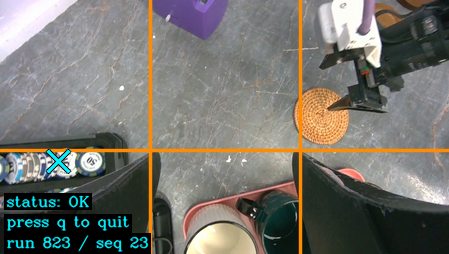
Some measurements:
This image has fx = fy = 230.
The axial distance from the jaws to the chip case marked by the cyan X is 8 cm.
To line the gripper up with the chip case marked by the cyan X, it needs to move 22 cm to the left.
